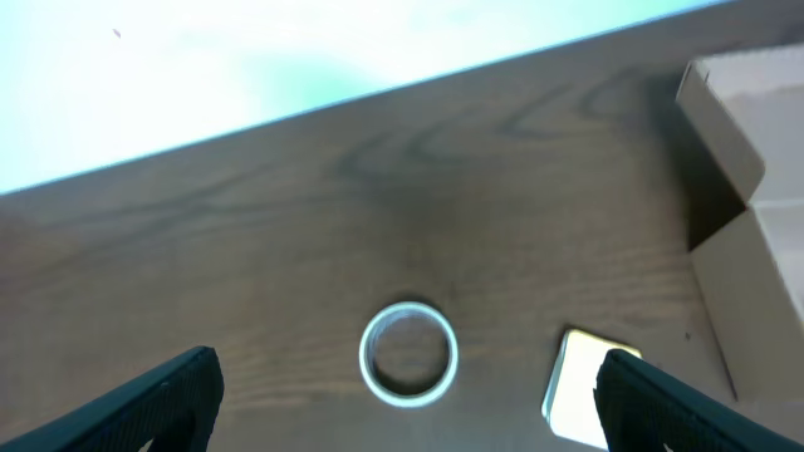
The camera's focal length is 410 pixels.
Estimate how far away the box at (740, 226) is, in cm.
34.8
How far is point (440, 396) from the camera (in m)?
0.37
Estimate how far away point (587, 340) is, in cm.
35.7
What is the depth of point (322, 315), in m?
0.42
